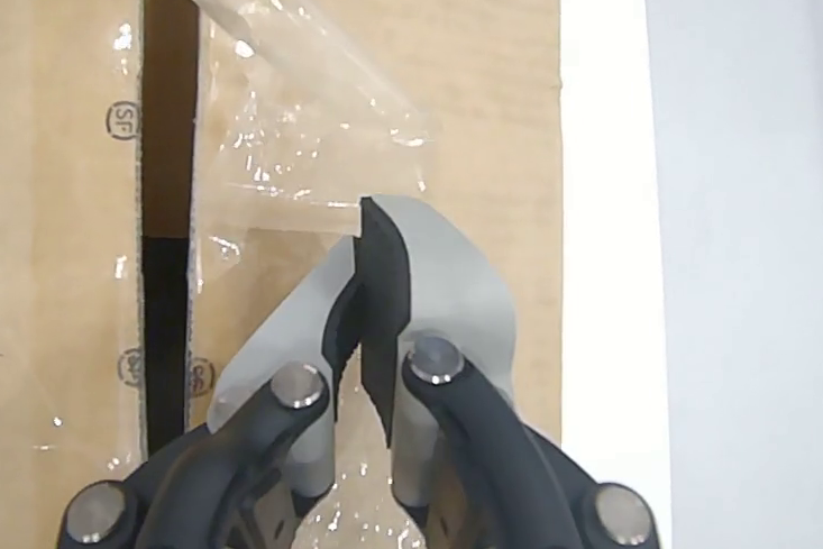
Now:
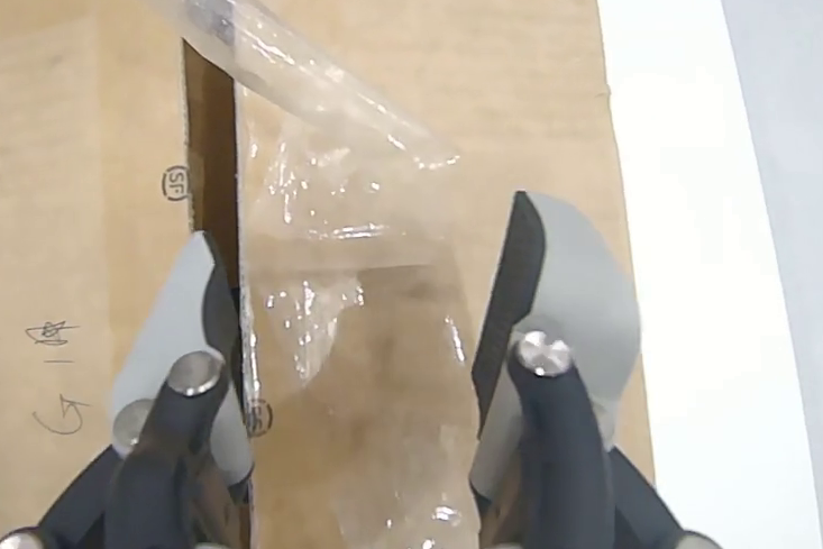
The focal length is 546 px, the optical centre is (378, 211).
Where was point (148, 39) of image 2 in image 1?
out of view
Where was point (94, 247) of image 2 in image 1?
[18, 180]
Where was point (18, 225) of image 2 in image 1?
out of view
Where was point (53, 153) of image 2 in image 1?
out of view
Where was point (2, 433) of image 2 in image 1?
out of view
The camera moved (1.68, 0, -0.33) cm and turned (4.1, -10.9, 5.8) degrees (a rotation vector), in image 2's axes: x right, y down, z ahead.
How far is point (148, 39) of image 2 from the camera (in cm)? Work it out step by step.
In image 1: out of view, so can't triangulate
Estimated depth: about 15.2 cm
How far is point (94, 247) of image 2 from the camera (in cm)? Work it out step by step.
In image 1: (18, 180)
Lens distortion: small
Without the rotation = (18, 180) rotated by (-4.1, 10.9, -5.8) degrees = (152, 248)
Disparity in x = 152 - 94 = 58 px
Pixels from centre = 152 - 378 = -226 px
Depth = (focal length * move right - pixels from centre * move ahead) / disparity = (546 * 1.68 - (-226) * (-0.33)) / 58 = (917.28 - 74.58) / 58 = 842.7 / 58 = 14.5 cm
